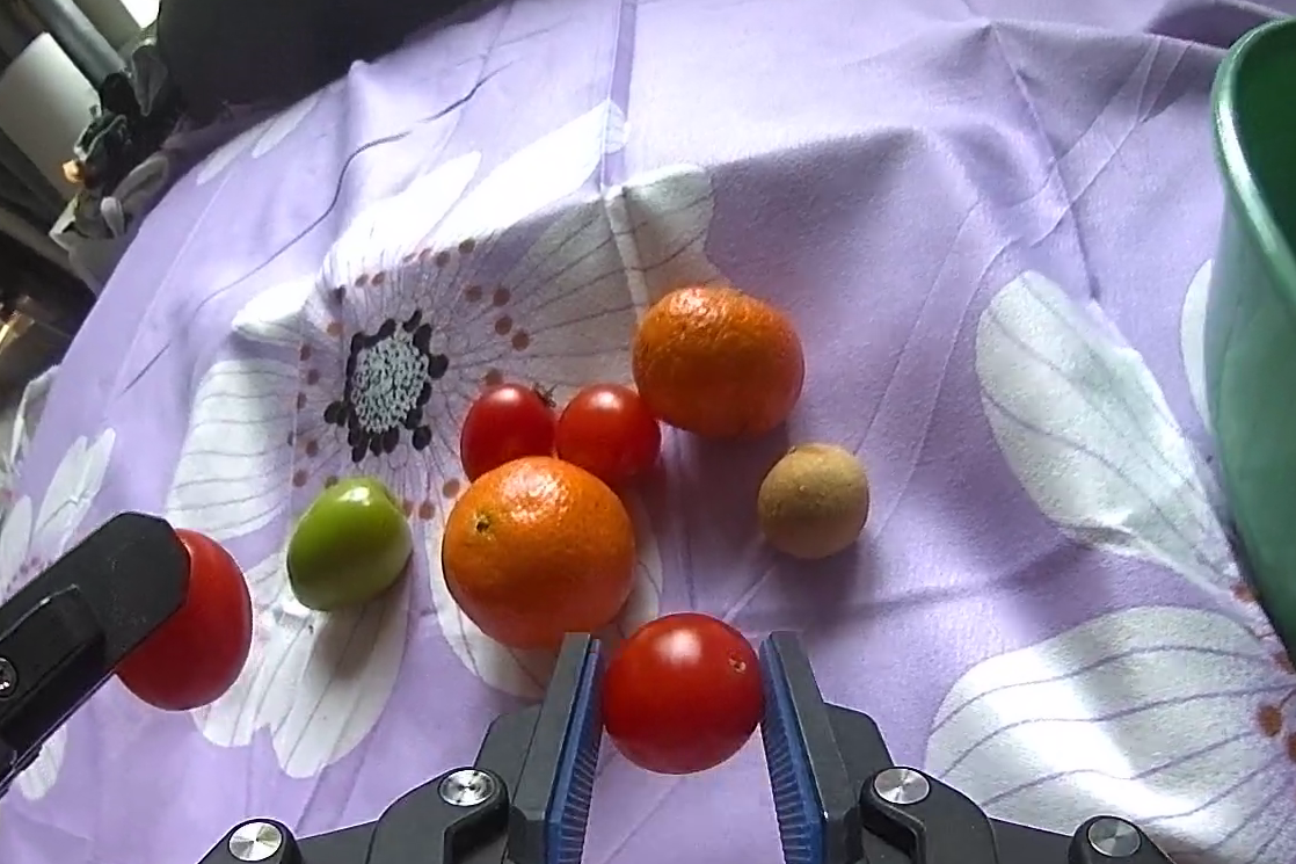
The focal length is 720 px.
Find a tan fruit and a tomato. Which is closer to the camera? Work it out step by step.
Tan fruit: pixel (816, 498), depth ≈ 14.9 cm
Tomato: pixel (682, 691), depth ≈ 10.7 cm
Compare the depths: 10.7 < 14.9
Closer: tomato
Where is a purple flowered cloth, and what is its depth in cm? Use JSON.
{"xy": [926, 126], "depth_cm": 18.4}
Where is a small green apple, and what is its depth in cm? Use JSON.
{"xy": [352, 545], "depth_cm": 18.2}
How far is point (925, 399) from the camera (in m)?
0.160
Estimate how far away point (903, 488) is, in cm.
16.1
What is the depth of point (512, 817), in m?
0.075
